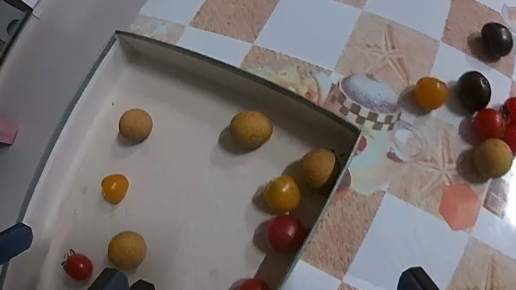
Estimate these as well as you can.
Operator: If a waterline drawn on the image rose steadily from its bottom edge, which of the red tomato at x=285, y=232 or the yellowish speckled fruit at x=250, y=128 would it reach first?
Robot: the red tomato
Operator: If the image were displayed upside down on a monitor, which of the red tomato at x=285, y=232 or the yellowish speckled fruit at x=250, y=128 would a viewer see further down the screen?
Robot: the yellowish speckled fruit
